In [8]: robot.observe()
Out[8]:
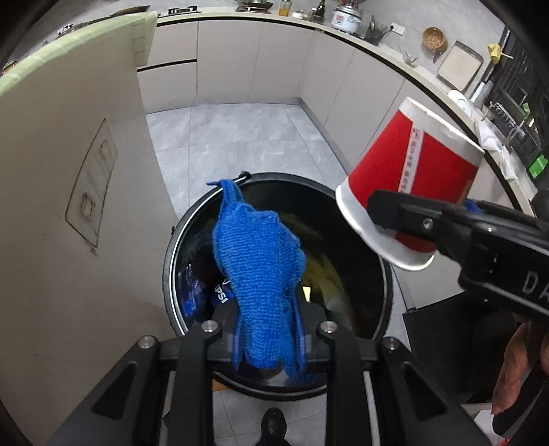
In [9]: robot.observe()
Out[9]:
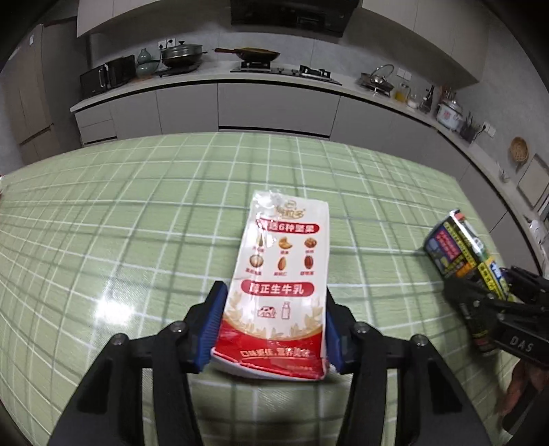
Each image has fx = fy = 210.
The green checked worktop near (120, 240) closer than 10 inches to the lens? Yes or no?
yes

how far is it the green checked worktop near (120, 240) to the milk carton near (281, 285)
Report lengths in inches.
5.6

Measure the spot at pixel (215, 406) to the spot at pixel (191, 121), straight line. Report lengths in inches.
59.9

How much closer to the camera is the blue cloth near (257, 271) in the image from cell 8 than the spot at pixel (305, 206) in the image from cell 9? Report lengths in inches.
1.7

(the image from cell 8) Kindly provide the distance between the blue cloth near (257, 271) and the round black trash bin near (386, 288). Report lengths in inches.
7.2

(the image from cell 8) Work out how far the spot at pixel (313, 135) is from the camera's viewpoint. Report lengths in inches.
55.8

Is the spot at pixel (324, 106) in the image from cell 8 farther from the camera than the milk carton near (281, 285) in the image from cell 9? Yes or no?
yes

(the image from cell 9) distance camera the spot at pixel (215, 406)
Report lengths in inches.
3.3

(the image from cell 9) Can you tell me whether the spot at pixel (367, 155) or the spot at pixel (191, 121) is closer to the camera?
spot at pixel (367, 155)

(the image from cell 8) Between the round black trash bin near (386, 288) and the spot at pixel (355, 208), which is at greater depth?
round black trash bin near (386, 288)

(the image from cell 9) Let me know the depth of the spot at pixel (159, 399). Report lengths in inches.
1.6

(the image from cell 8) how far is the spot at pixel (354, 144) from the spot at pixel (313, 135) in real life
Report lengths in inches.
16.4

